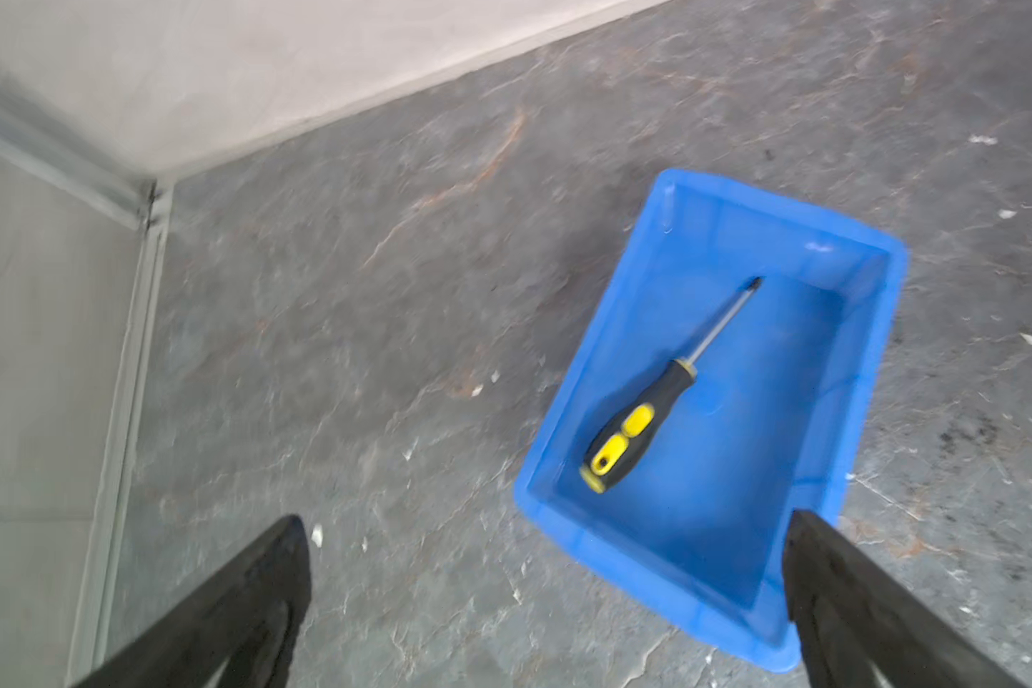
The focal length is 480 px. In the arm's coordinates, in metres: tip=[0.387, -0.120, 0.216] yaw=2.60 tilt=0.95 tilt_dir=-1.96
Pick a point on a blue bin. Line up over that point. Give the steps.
Blue bin: at (715, 517)
Going straight down, the gripper lands at: (607, 547)
Gap right in the image ≈ 0.056 m
Gap up in the image ≈ 0.012 m
Image right, in the arm's axes = (cos(yaw), sin(yaw)) = (cos(2.60), sin(2.60)) = (-0.857, 0.516)
Image up, in the arm's axes = (-sin(yaw), cos(yaw)) = (-0.516, -0.857)
Move = gap right · image right + gap up · image up = 0.056 · (-0.857, 0.516) + 0.012 · (-0.516, -0.857) = (-0.054, 0.019) m
New position = tip + move = (0.387, -0.120) + (-0.054, 0.019) = (0.333, -0.101) m
Distance to move = √((-0.054)² + 0.019²) = 0.057 m
Already lined up (within 0.02 m)? 0.057 ≥ 0.02, so no
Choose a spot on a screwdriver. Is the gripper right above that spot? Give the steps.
Screwdriver: at (670, 385)
Going straight down, the gripper lands at: (607, 547)
Gap right in the image ≈ 0.040 m
Gap up in the image ≈ 0.078 m
Image right, in the arm's axes = (cos(yaw), sin(yaw)) = (cos(2.60), sin(2.60)) = (-0.857, 0.516)
Image up, in the arm's axes = (-sin(yaw), cos(yaw)) = (-0.516, -0.857)
Move = gap right · image right + gap up · image up = 0.040 · (-0.857, 0.516) + 0.078 · (-0.516, -0.857) = (-0.075, -0.046) m
New position = tip + move = (0.387, -0.120) + (-0.075, -0.046) = (0.312, -0.166) m
Distance to move = √((-0.075)² + (-0.046)²) = 0.088 m
Lined up (within 0.02 m)? 0.088 ≥ 0.02, so no
